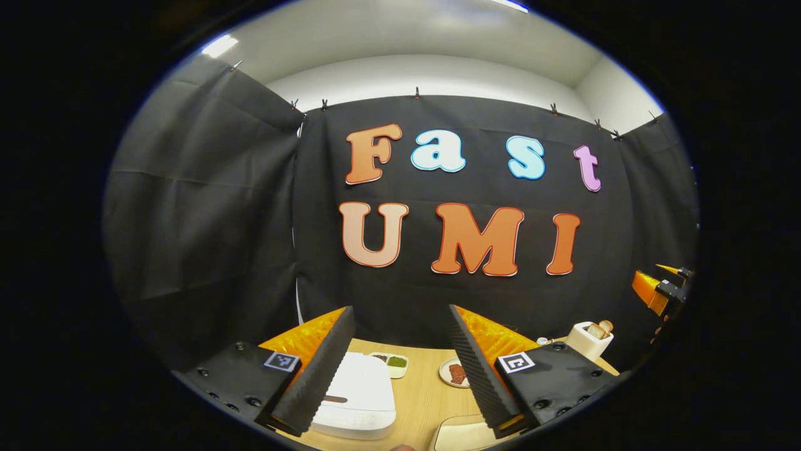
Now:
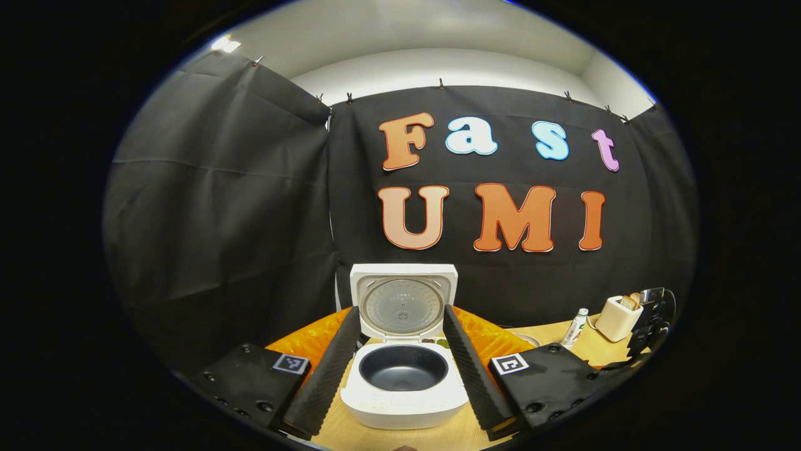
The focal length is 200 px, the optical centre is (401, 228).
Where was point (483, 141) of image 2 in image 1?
[450, 157]
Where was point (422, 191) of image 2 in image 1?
[381, 209]
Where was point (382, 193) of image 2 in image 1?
[342, 207]
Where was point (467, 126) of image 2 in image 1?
[436, 140]
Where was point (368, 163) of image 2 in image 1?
[333, 175]
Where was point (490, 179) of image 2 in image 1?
[453, 198]
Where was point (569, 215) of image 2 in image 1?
[538, 239]
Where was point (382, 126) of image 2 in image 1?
[349, 137]
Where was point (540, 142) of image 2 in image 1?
[513, 159]
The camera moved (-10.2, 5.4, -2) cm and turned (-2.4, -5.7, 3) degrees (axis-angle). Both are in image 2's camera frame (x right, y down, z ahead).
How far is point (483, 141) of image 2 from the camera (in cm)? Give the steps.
In image 1: (450, 157)
Lens distortion: too large to triangulate
Depth by eye ≈ 79.7 cm
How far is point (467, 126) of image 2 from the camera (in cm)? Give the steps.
In image 1: (436, 140)
Lens distortion: too large to triangulate
Depth by eye ≈ 82.3 cm
